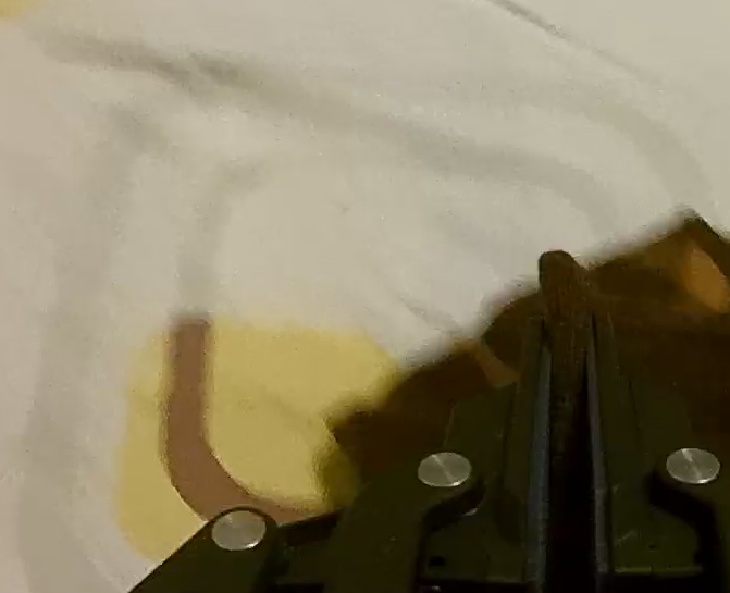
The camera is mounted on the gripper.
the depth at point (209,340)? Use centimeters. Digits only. 20
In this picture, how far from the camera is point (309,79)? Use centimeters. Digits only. 26
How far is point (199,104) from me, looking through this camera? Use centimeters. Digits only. 25
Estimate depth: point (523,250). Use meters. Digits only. 0.22
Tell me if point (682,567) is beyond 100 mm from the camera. No.
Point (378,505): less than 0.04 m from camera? No.
